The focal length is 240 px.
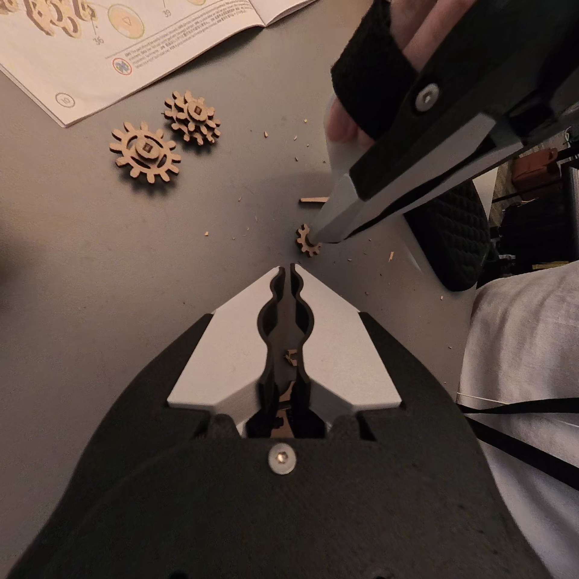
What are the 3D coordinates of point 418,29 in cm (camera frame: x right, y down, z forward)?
(3.8, -7.7, 7.2)

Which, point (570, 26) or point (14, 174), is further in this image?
point (14, 174)

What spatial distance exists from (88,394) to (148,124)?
0.437 feet

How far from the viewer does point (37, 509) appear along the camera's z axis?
9.4 centimetres

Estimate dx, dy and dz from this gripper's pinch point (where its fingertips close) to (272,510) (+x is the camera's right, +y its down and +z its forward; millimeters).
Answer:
(-2, 54, -109)

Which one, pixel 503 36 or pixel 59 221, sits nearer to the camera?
pixel 503 36

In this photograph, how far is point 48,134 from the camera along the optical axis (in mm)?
105

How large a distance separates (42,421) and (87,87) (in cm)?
14.7

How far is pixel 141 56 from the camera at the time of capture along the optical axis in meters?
0.125

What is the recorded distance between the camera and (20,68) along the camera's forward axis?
3.98 inches

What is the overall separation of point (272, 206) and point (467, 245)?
0.771 feet

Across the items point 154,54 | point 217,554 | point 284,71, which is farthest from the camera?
point 284,71

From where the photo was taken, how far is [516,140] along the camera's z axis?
0.094m

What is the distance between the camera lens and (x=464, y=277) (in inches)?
10.34

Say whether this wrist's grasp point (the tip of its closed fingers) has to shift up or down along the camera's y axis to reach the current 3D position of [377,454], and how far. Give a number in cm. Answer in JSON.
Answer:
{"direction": "down", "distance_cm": 4.9}

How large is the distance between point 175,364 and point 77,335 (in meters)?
0.063

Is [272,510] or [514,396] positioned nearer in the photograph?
[272,510]

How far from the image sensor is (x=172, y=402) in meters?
0.065

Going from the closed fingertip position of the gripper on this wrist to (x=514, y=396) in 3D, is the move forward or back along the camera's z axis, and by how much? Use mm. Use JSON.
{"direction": "forward", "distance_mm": 84}

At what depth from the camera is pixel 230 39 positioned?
0.155 metres

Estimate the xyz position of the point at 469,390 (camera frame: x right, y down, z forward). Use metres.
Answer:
(0.201, 0.113, 0.272)

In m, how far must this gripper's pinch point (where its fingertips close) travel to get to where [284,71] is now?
0.146

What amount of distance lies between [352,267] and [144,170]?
15.2 centimetres

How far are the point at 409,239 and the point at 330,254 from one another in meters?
0.111

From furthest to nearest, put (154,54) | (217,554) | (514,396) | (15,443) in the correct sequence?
(514,396)
(154,54)
(15,443)
(217,554)

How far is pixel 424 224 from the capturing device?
24.0 cm

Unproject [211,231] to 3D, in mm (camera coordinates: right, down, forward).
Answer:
(-44, -33, 139)
